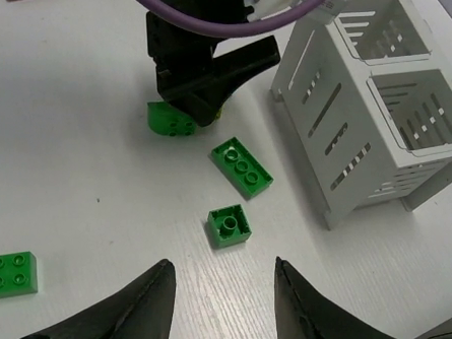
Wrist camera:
In this image, the square green brick @ 13,272 sits on the gripper's left.
The approach depth from the fingertips to the square green brick @ 13,272 is about 9.1 cm.
